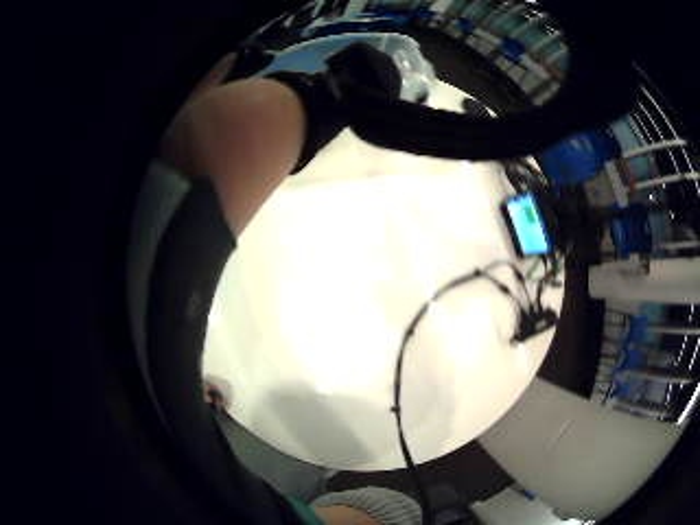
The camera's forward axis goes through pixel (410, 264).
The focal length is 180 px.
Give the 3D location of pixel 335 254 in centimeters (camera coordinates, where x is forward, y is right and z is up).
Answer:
(23.6, -10.4, 1.4)

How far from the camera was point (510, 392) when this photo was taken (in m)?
0.297

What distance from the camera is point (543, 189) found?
0.274 metres

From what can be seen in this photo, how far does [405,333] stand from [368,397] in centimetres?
12.0

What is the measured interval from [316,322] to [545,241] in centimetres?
38.6

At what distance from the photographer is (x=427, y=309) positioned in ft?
0.857

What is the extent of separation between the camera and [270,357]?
19.0 cm

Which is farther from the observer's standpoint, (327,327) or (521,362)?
(521,362)

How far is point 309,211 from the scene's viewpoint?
234 millimetres

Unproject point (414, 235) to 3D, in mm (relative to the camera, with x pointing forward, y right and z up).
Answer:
(268, 6, 44)

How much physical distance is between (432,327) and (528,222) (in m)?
0.246

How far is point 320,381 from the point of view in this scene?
20.6 cm

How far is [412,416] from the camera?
0.772 feet

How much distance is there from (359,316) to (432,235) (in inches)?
6.34

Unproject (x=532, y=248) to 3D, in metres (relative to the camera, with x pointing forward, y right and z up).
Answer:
(0.277, 0.223, 0.030)

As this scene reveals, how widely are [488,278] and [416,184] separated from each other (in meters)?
0.202

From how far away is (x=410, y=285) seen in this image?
0.258 metres

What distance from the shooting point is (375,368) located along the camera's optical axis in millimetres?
231

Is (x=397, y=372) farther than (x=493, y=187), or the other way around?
(x=493, y=187)

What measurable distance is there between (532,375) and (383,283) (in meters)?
0.419
